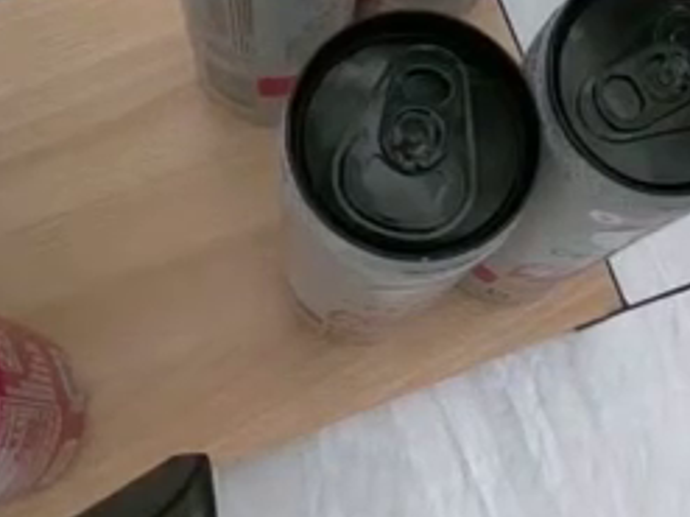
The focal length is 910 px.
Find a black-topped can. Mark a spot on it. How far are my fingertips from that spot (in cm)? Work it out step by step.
Where the fingertips would meet: pixel (468, 510), depth ≈ 10.9 cm
Black-topped can: pixel (414, 121), depth ≈ 18.7 cm
Forward = object depth − fingertip depth = 18.7 − 10.9 = 7.8 cm
Right of the fingertips ≈ -0.3 cm
Down from the fingertips ≈ -6.7 cm
Distance = √(forward² + right² + down²) = √(7.8² + (-0.3)² + (-6.7)²) = 10.3 cm
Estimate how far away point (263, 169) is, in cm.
33.9
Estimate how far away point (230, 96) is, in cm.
30.5
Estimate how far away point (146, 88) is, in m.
0.338
